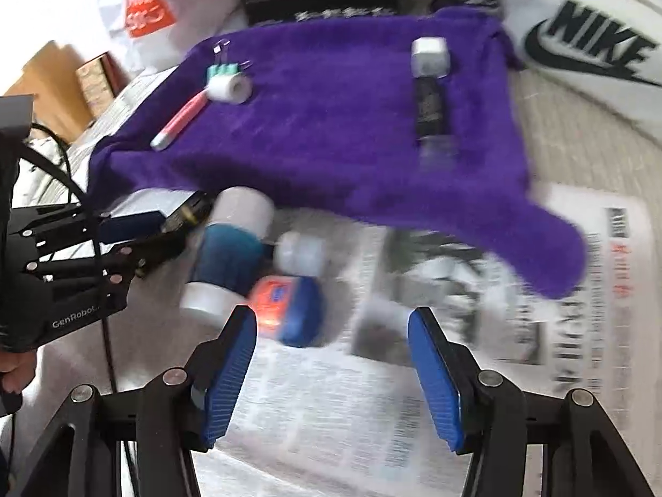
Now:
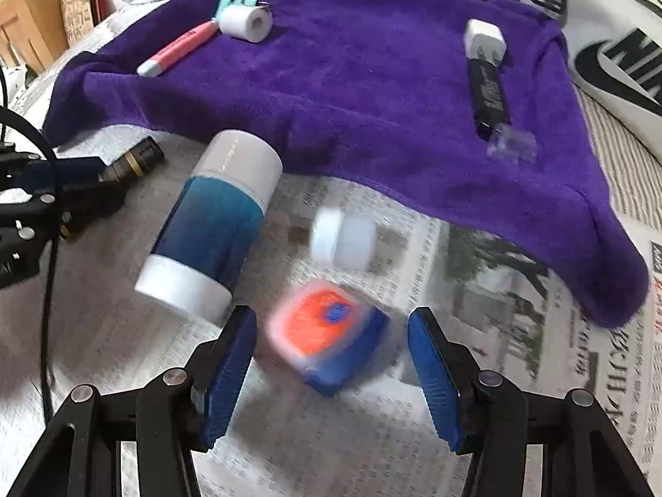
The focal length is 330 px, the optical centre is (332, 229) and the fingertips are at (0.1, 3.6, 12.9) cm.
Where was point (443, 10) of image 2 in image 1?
[392, 35]
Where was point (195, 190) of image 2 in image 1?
[213, 234]
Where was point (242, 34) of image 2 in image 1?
[227, 100]
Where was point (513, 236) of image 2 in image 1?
[446, 230]
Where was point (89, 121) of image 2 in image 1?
[121, 189]
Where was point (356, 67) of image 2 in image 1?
[316, 110]
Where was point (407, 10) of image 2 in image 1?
[362, 43]
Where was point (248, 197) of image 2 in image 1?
[248, 234]
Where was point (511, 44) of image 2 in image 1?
[456, 51]
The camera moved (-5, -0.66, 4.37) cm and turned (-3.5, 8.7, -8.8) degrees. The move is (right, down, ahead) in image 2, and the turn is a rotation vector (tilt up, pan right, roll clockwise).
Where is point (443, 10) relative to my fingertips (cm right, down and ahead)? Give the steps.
Match in image 1: (392, 35)
Lens distortion: too large to triangulate
Depth by eye ≈ 22.7 cm
Right of the camera ≈ 9.5 cm
Down from the camera ≈ -18.8 cm
From the fingertips = (right, down, depth) - fingertips = (9.5, -18.8, 22.7) - (0.1, 3.6, 12.9) = (9.4, -22.4, 9.8) cm
Is that point where the fingertips would close? no
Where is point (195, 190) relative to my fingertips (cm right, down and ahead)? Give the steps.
Match in image 1: (213, 234)
Lens distortion: too large to triangulate
Depth by eye ≈ 11.7 cm
Right of the camera ≈ -5.2 cm
Down from the camera ≈ -1.5 cm
From the fingertips = (right, down, depth) - fingertips = (-5.2, -1.5, 11.7) - (0.1, 3.6, 12.9) = (-5.3, -5.1, -1.2) cm
Is that point where the fingertips would close? no
